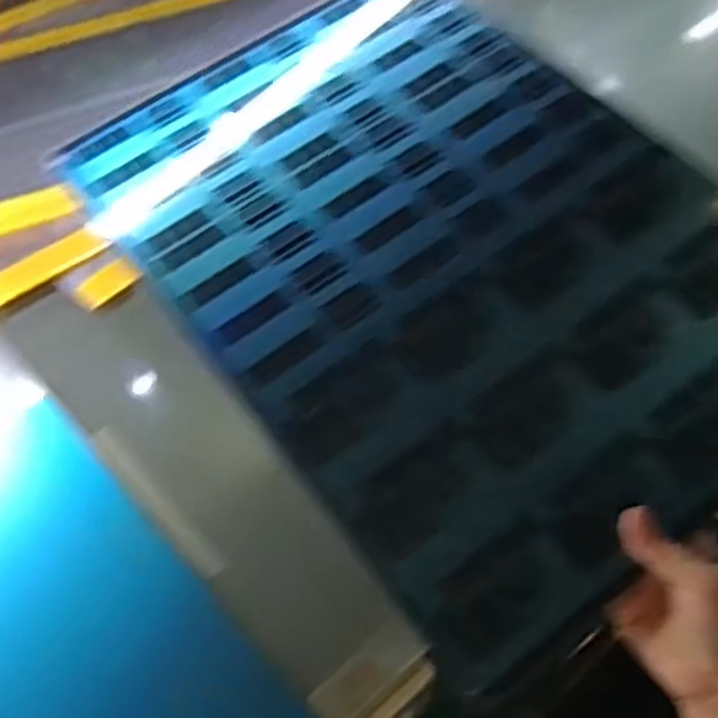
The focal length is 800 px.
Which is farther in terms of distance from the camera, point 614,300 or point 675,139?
point 675,139

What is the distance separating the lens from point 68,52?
90.1cm

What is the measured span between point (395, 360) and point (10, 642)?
1.309 ft

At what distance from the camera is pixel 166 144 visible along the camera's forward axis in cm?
62.5

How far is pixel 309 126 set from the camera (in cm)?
61.4

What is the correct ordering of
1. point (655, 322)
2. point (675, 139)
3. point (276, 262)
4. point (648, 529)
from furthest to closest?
point (675, 139)
point (276, 262)
point (655, 322)
point (648, 529)

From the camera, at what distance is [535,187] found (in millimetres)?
555

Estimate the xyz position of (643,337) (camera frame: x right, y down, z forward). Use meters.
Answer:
(0.178, -0.013, 0.497)

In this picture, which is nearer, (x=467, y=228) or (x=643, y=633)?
(x=643, y=633)

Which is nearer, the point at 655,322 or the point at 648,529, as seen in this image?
the point at 648,529

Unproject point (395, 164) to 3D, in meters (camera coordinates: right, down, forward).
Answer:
(0.026, -0.137, 0.580)

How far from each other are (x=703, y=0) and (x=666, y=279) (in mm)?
1065

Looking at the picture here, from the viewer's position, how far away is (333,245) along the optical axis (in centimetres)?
55.3

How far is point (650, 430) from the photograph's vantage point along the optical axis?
0.481 meters

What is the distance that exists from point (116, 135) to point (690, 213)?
0.417 meters

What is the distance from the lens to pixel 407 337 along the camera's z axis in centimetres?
50.7

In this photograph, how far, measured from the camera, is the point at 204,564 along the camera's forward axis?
56.3 cm

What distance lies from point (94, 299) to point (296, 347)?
259 millimetres

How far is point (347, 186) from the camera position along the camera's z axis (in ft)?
1.889

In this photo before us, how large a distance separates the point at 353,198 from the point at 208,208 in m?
0.102

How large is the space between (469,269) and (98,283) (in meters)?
0.340

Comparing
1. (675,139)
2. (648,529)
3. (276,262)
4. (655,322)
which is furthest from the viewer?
(675,139)

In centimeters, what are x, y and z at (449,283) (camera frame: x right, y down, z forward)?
(5.9, -4.9, 52.8)
